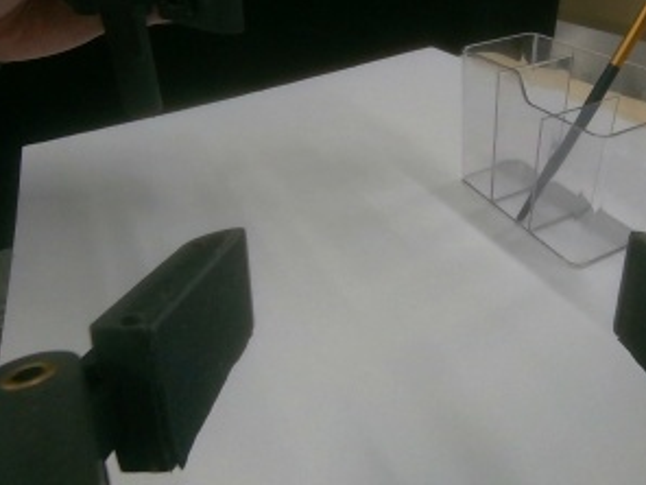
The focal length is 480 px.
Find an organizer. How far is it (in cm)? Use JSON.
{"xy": [524, 132], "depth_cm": 27.8}
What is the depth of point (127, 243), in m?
0.330
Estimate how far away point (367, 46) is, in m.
1.115
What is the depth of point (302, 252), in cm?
30.9
